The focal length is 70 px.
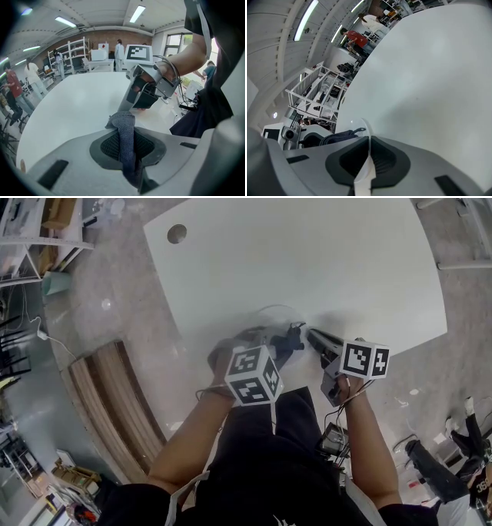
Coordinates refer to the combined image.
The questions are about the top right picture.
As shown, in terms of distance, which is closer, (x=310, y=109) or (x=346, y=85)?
(x=310, y=109)

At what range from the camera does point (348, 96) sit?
42.5 centimetres

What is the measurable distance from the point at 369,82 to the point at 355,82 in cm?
17.8

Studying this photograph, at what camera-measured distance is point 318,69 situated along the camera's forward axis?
97.09 inches

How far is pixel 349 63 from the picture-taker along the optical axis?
591.7 cm

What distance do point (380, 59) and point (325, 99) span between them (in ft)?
6.419

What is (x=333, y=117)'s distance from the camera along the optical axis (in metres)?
1.992

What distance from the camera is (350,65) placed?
5.720 metres

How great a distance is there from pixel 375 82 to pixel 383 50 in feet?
0.610

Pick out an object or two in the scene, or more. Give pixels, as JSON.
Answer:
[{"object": "thin clear plate", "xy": [364, 166]}, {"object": "cloth", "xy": [336, 136]}]

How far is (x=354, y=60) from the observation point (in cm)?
596.9

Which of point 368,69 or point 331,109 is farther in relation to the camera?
point 331,109

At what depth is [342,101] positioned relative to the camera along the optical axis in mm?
506

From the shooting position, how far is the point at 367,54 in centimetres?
231.5

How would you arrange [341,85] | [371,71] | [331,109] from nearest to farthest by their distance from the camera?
[371,71] → [331,109] → [341,85]

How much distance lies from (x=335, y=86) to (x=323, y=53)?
3068 millimetres

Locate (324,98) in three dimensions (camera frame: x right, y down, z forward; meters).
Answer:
(-1.264, -0.009, 1.695)

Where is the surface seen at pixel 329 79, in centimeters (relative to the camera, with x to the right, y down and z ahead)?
(-153.8, -73.5, 235.6)
